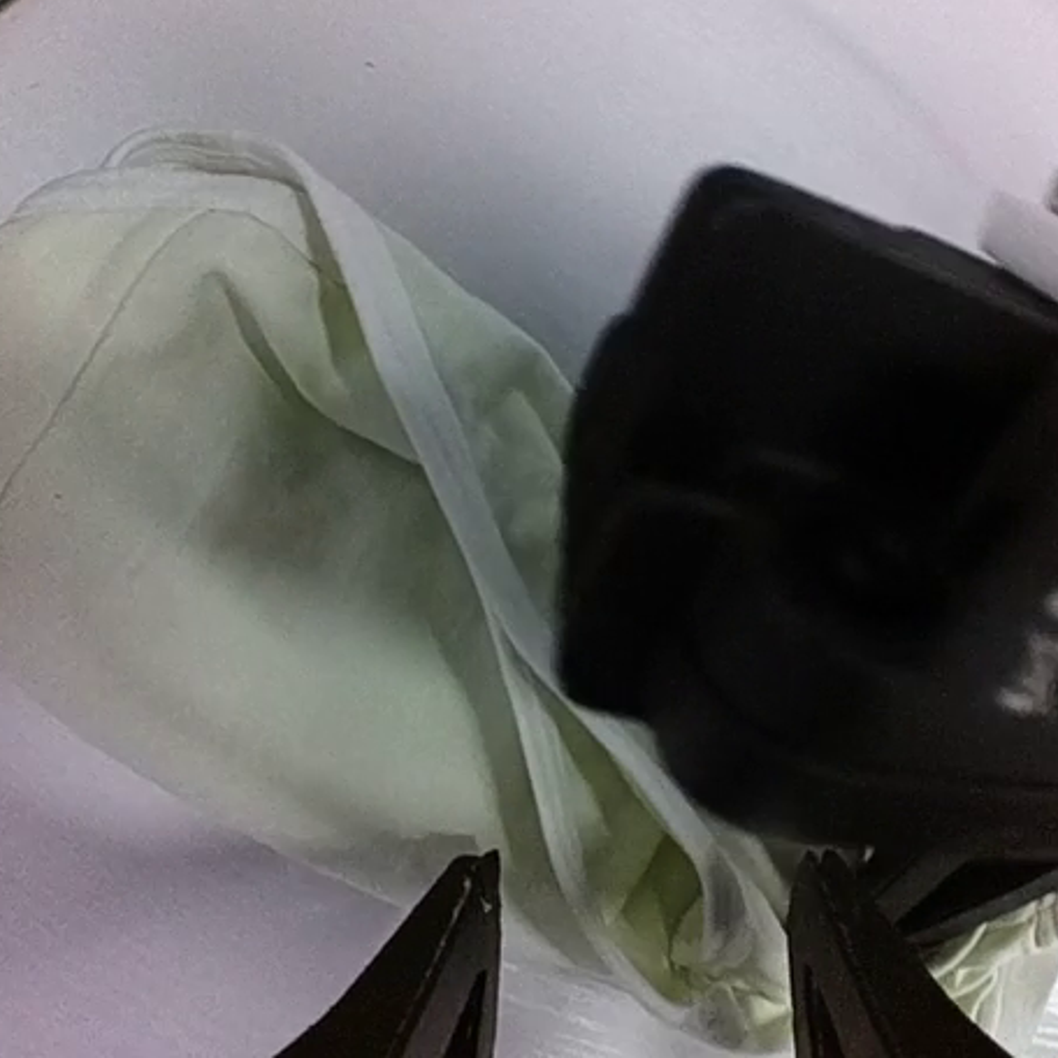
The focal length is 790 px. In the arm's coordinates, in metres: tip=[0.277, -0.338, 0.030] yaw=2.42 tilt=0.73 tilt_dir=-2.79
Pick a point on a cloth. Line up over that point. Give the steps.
Cloth: at (244, 467)
Spot straight below the gripper: (619, 876)
Error right in the picture ≈ -0.052 m
Error up in the picture ≈ 0.056 m
Picture right, in the arm's axes = (cos(yaw), sin(yaw)) = (cos(2.42), sin(2.42)) = (-0.751, 0.661)
Picture up, in the arm's axes = (-sin(yaw), cos(yaw)) = (-0.661, -0.751)
Move = error right * picture right + error up * picture up = -0.052 * (-0.751, 0.661) + 0.056 * (-0.661, -0.751) = (0.002, -0.076) m
Goal = tip + move = (0.277, -0.338) + (0.002, -0.076) = (0.279, -0.414) m
Length of the move = sqrt(0.002^2 + (-0.076)^2) = 0.076 m
Already lined up (within 0.02 m)? 0.076 >= 0.02, so no
